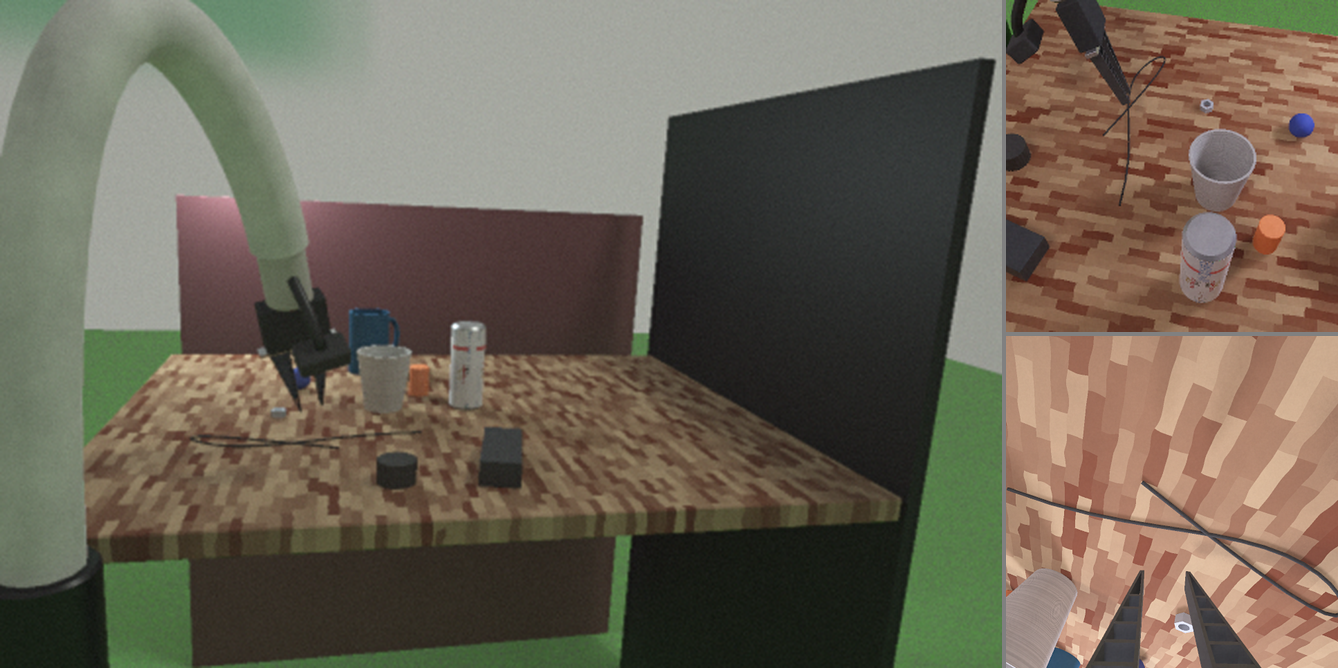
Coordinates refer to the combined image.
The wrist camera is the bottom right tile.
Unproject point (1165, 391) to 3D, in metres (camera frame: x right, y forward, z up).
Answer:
(-0.004, 0.125, 0.063)

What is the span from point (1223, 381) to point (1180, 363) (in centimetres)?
2.5

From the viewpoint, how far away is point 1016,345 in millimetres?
124

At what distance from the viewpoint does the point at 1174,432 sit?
0.14 m

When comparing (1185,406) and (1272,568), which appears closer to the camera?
(1185,406)

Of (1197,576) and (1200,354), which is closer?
(1200,354)

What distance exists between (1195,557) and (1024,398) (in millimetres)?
175

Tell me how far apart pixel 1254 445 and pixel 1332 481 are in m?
0.05

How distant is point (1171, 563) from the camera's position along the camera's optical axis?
20.0 cm

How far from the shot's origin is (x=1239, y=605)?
0.21 meters

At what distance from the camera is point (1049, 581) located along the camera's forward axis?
229 mm

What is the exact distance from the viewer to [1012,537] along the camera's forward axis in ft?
0.73

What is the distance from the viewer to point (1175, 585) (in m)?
0.22

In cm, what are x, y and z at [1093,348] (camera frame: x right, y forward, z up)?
(-4.3, 11.9, 8.5)

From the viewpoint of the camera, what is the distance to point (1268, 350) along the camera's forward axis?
10.9 cm

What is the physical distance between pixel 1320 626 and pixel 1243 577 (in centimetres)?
8.9
